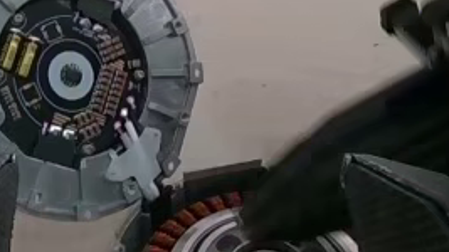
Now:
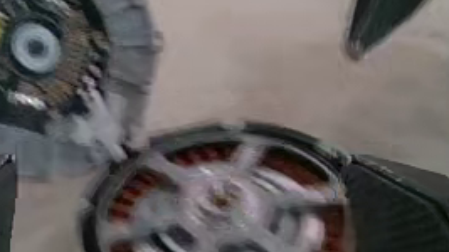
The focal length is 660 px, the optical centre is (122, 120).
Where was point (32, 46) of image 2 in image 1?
[67, 73]
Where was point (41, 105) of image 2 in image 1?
[74, 137]
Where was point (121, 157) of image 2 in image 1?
[155, 194]
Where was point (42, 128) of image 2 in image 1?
[75, 163]
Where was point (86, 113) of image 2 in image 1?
[120, 147]
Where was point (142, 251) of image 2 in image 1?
out of view
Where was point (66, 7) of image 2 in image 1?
[103, 33]
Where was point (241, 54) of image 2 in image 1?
[270, 81]
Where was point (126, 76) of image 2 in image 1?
[164, 108]
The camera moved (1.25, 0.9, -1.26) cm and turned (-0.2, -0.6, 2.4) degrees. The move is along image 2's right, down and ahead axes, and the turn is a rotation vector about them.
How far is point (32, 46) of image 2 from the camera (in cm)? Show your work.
In image 1: (67, 73)
Lens distortion: small
Without the rotation = (67, 73) rotated by (0.2, 0.6, -2.4) degrees = (72, 73)
Parallax in x = 72 - 32 = 40 px
Pixels from centre = 72 - 122 = -50 px
Depth = (focal length · move right - pixels from centre · move ahead) / parallax = (660 · 1.25 - (-50) · (-1.26)) / 40 = (825 - 63) / 40 = 762 / 40 = 19.1 cm
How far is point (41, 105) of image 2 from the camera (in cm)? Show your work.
In image 1: (74, 137)
Lens distortion: small
Without the rotation = (74, 137) rotated by (0.2, 0.6, -2.4) degrees = (82, 137)
Parallax in x = 82 - 41 = 41 px
Pixels from centre = 82 - 122 = -40 px
Depth = (focal length · move right - pixels from centre · move ahead) / parallax = (660 · 1.25 - (-40) · (-1.26)) / 41 = (825 - 50.4) / 41 = 774.6 / 41 = 18.9 cm
